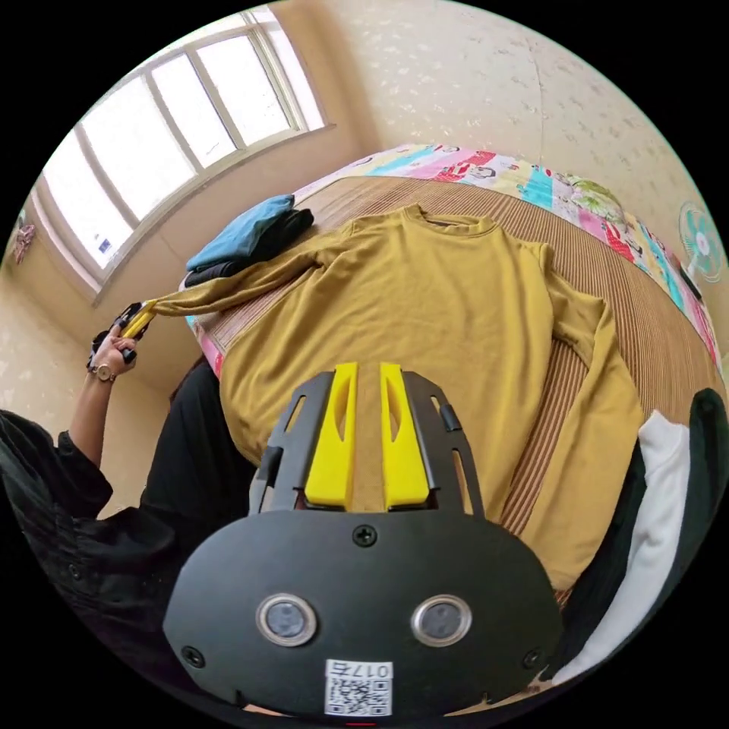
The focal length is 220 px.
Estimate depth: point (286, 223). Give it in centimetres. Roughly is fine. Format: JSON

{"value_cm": 45}

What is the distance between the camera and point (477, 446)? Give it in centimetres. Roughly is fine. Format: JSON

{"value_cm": 19}

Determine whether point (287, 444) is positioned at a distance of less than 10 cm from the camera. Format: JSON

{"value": true}

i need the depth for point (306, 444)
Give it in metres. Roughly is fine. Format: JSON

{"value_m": 0.08}

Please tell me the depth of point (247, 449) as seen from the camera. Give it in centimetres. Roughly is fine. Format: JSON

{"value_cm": 25}

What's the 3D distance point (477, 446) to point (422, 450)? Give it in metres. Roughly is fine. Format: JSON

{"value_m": 0.15}

